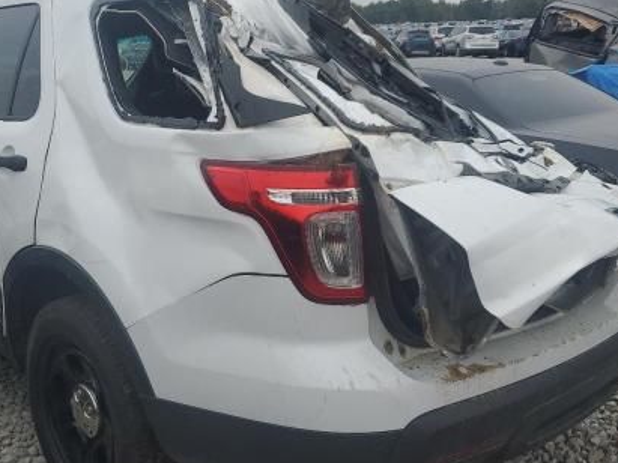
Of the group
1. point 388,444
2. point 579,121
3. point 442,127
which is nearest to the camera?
point 388,444

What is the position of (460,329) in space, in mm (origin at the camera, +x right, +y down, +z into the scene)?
(402, 260, 1980)

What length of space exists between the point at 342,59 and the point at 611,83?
18.4ft

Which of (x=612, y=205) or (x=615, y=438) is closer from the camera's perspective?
(x=612, y=205)

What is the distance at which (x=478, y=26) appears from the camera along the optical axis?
108 feet

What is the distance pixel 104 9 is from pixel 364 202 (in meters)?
1.18

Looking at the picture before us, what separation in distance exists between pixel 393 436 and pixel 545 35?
9.33 metres

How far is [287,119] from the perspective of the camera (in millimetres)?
1934

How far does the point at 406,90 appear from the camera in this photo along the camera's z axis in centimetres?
299

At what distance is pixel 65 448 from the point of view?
8.35 feet

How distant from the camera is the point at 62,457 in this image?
254 centimetres

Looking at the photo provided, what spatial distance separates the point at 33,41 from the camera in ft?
8.59

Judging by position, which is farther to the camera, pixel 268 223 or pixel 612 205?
pixel 612 205

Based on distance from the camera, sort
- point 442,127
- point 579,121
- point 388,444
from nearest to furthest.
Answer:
point 388,444, point 442,127, point 579,121

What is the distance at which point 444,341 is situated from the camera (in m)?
1.95

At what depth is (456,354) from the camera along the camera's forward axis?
1962 mm

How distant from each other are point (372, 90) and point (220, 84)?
77cm

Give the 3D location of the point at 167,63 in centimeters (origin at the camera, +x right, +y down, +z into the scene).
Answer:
(-48, -57, 246)

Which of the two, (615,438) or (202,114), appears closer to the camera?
(202,114)

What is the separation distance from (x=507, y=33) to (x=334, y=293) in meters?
29.2

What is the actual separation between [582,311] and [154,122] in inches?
56.9

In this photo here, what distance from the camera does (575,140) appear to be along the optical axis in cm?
425

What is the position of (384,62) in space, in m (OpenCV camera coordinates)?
(0.31, -0.70, 3.03)
